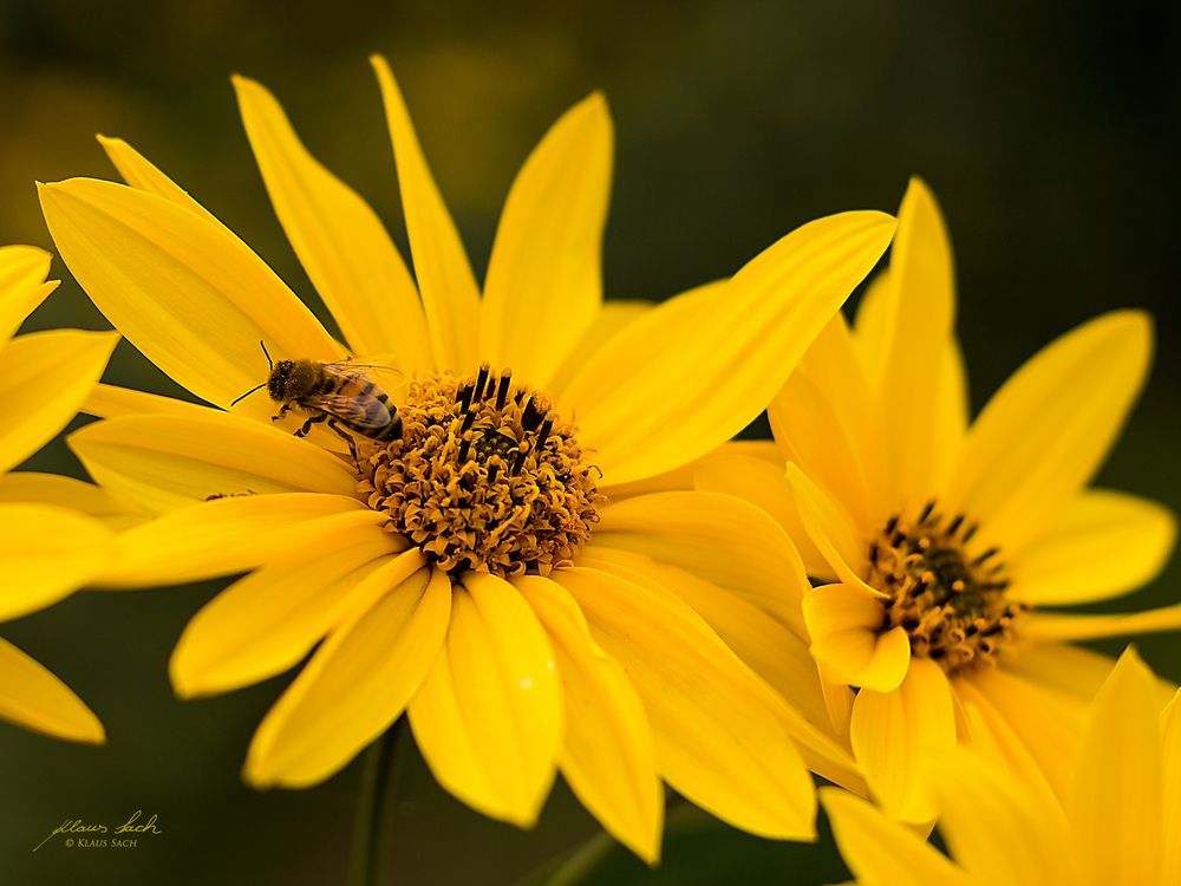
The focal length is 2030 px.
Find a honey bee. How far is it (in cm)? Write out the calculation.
Location: (332, 398)
Edges: (268, 376), (400, 423)
Size in the image = sqrt((400 - 268)^2 + (423 - 376)^2) = 140 px
Actual size ≈ 1.2 cm
Depth = focal length * actual size / size in the image = 2030 * 1.2 / 140 = 17.4 cm
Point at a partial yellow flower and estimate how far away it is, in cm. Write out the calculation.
Location: (461, 479)
Edges: (59, 183), (856, 780)
Size in the image = sqrt((856 - 59)^2 + (780 - 183)^2) = 996 px
Actual size ≈ 8.1 cm
Depth = focal length * actual size / size in the image = 2030 * 8.1 / 996 = 16.5 cm
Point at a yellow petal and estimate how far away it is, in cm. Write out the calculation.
Location: (719, 349)
Edges: (594, 448), (887, 216)
Size in the image = sqrt((887 - 594)^2 + (448 - 216)^2) = 374 px
Actual size ≈ 3.2 cm
Depth = focal length * actual size / size in the image = 2030 * 3.2 / 374 = 17.4 cm
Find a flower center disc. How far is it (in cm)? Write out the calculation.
Location: (483, 476)
Edges: (365, 450), (592, 523)
Size in the image = sqrt((592 - 365)^2 + (523 - 450)^2) = 238 px
Actual size ≈ 2.0 cm
Depth = focal length * actual size / size in the image = 2030 * 2.0 / 238 = 17.1 cm
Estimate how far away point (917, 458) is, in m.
0.194
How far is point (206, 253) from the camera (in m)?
0.165
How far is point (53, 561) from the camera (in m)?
0.140
